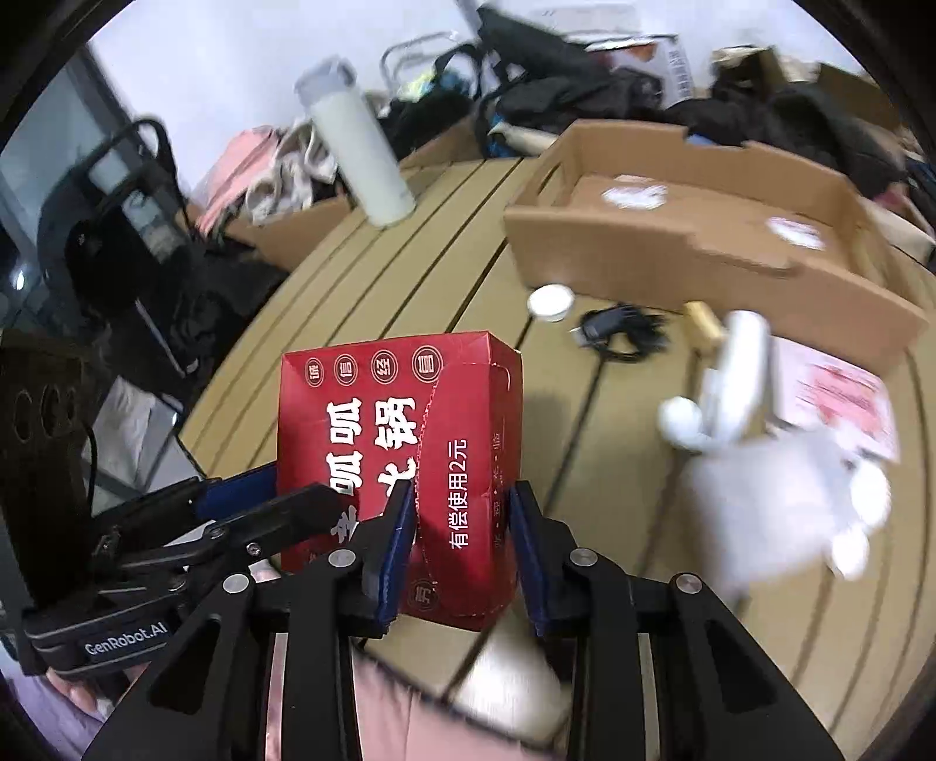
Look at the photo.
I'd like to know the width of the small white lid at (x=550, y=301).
Somewhere near 3.3 centimeters.
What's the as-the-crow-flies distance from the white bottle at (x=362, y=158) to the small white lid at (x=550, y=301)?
Just about 28.4 centimeters.
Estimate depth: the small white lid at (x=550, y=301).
Maybe 23.8 centimeters.
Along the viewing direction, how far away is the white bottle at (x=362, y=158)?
33.3 centimeters from the camera.
